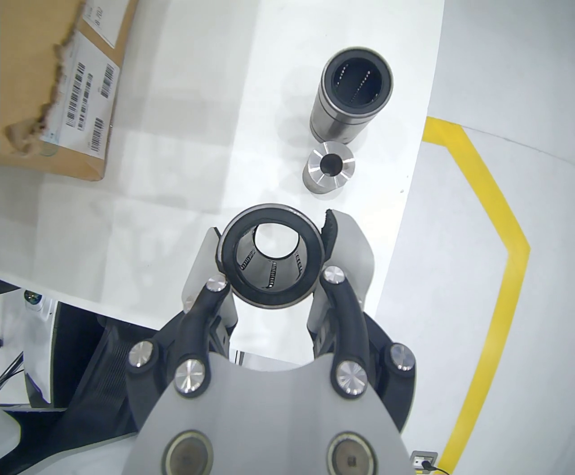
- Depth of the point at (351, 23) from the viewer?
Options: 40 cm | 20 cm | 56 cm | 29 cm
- 20 cm
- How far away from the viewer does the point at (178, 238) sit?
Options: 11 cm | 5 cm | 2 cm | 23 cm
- 23 cm
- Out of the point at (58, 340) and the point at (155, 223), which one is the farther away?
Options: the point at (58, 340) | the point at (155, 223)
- the point at (58, 340)
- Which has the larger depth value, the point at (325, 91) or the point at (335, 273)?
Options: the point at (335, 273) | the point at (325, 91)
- the point at (325, 91)
